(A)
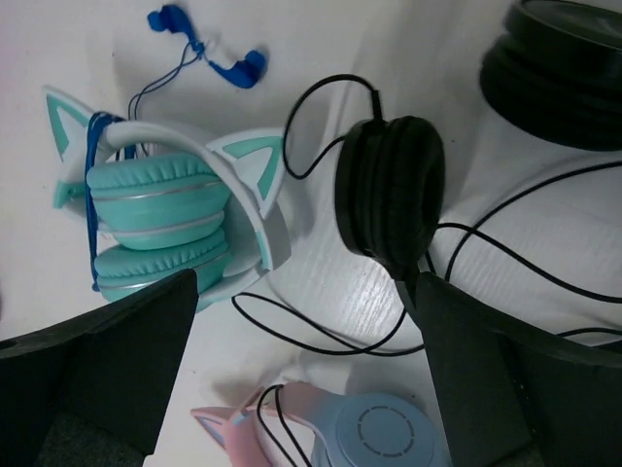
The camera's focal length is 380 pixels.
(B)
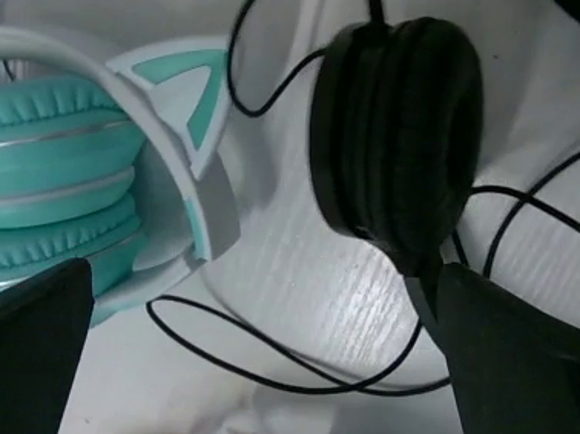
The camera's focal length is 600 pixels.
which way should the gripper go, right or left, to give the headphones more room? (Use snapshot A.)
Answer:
right
